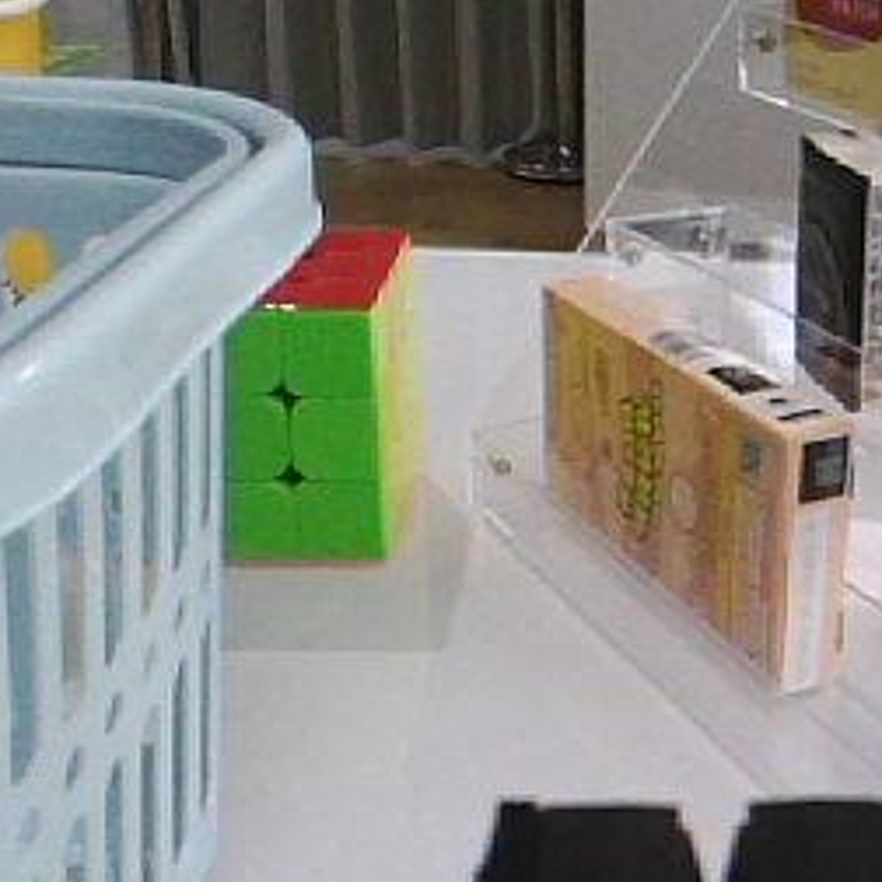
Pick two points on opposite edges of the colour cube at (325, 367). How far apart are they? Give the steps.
Actual size ≈ 11.7 cm
Opposite edges: (325, 232), (325, 561)
Apparent size = 561 - 232 = 329 px
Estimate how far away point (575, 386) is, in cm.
57.7
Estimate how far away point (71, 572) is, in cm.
29.8
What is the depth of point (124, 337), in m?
0.253
